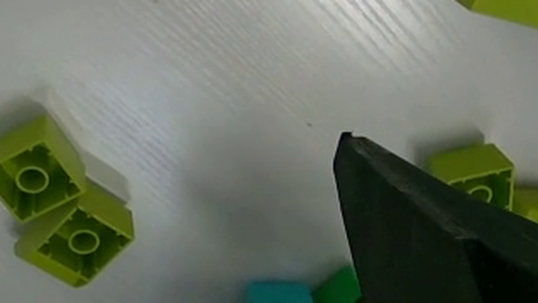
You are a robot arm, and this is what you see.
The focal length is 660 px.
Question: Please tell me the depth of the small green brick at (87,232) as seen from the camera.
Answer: I'd estimate 28.1 cm.

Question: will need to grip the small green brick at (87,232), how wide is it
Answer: Best guess: 4.4 cm.

